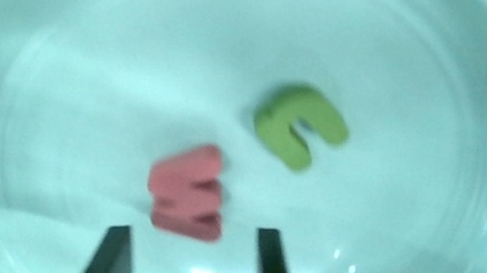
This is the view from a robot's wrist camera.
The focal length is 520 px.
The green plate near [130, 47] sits 0.071 metres from the gripper's fingertips.
